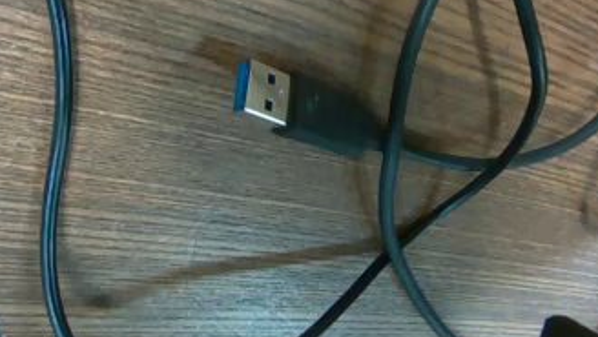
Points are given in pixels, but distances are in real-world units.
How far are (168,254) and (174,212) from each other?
12 millimetres

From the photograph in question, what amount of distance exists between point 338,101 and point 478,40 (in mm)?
45

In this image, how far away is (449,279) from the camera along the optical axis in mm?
199

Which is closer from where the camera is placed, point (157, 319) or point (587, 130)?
point (157, 319)

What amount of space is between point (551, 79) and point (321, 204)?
3.24 inches

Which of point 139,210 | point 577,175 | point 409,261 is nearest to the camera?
point 139,210

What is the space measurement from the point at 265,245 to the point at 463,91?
0.229 feet

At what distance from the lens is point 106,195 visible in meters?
0.132

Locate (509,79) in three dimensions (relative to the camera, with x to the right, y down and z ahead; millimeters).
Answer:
(61, -26, 173)

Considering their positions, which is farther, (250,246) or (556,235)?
(556,235)

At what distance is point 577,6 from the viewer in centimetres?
17.3

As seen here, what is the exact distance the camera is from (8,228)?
125mm

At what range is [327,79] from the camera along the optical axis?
14.5 centimetres

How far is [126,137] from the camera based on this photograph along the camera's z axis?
0.420 ft

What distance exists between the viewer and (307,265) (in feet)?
0.551

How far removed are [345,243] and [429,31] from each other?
2.48 inches

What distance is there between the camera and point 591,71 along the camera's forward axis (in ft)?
0.617

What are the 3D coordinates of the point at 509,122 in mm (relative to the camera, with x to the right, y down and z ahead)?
(64, -14, 181)

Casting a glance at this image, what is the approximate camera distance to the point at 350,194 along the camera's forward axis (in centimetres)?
16.4

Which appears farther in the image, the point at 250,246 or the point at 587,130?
the point at 587,130

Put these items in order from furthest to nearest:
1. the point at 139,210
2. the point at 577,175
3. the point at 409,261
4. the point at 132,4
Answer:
1. the point at 577,175
2. the point at 409,261
3. the point at 139,210
4. the point at 132,4

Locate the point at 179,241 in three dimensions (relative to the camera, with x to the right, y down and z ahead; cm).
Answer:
(-2.9, 1.8, 14.6)

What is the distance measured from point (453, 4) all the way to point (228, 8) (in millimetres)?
62
